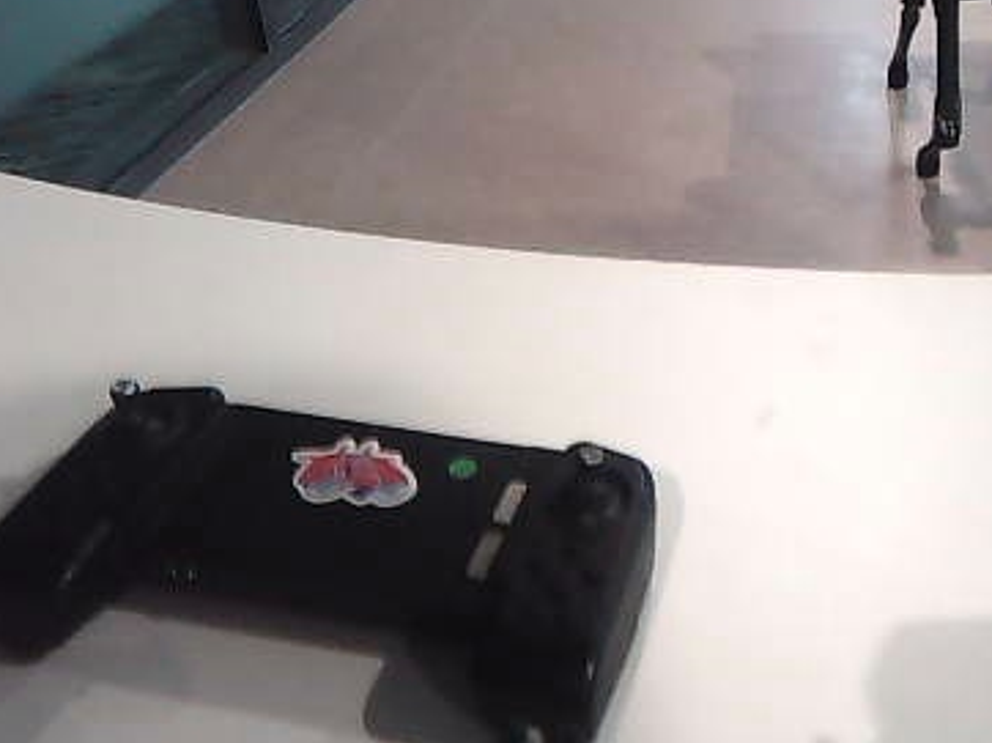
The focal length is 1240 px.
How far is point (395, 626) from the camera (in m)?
0.408
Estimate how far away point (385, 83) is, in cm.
242.3
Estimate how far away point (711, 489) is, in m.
0.477
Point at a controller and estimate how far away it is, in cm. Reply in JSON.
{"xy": [486, 549], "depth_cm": 41.6}
